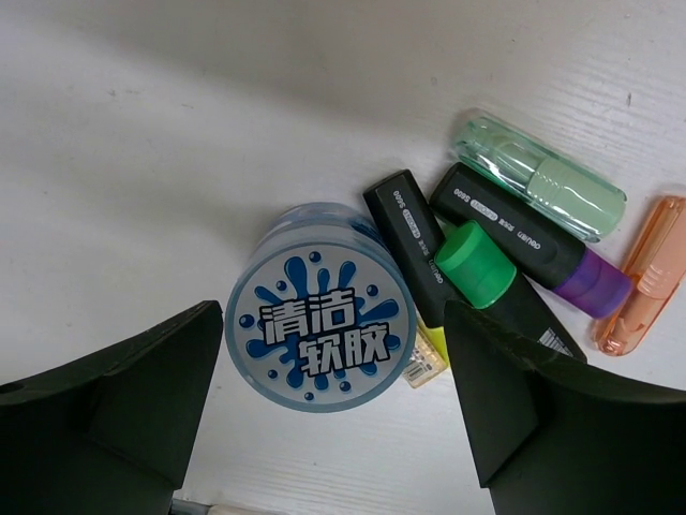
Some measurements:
the orange highlighter @ <656, 263> horizontal offset from tool tip (cm)	15 to the right
forward gap from the jaw tips along the tool axis to the orange highlighter @ <656, 263> (cm)	4
